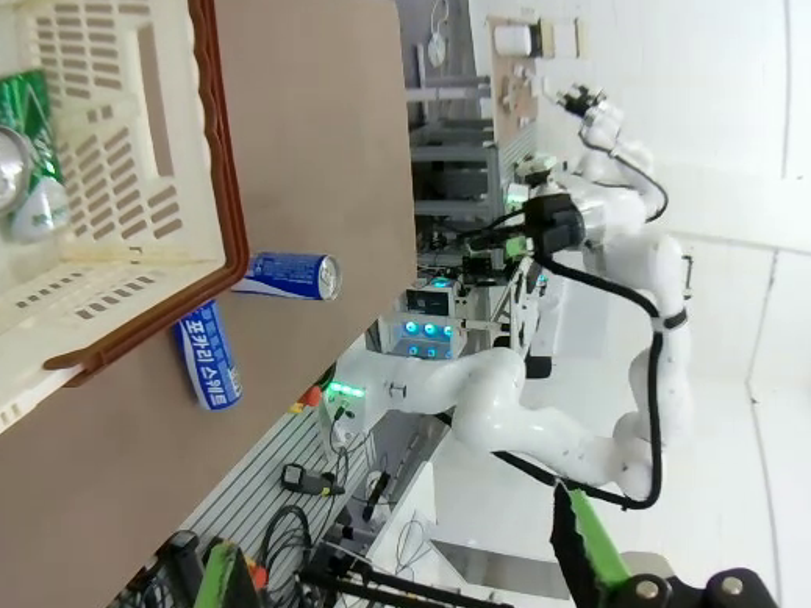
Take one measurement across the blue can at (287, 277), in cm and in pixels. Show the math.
Physical span ≈ 4.8 cm
Edge pixels: (286, 296), (289, 253)
Apparent span = √((289 − 286)² + (296 − 253)²) = 43 px
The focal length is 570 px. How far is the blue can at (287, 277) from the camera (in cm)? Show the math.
Distance = focal length × physical span / apparent span = 570 × 4.8 / 43 = 63.6 cm
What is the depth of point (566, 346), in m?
2.984
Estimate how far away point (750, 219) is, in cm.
363.8
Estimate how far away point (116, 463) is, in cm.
53.6
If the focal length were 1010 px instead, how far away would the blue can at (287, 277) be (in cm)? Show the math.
Distance = focal length × physical span / apparent span = 1010 × 4.8 / 43 = 112.7 cm
